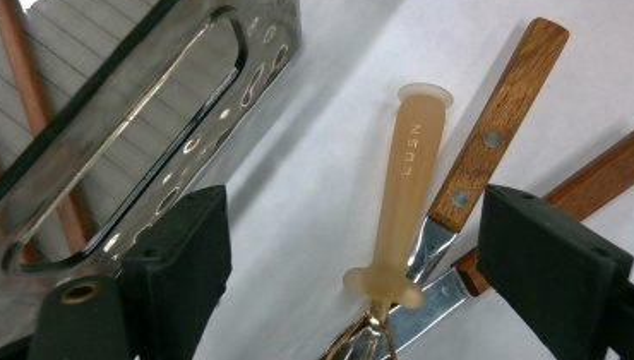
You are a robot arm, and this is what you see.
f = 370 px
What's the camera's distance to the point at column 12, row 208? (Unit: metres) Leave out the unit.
0.075
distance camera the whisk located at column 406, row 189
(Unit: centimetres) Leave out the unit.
13.2
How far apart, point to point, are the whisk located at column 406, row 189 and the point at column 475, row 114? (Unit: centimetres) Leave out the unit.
5.0
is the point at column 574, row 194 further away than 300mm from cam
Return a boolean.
False
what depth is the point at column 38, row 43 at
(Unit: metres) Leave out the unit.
0.157
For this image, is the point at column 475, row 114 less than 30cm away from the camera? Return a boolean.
True
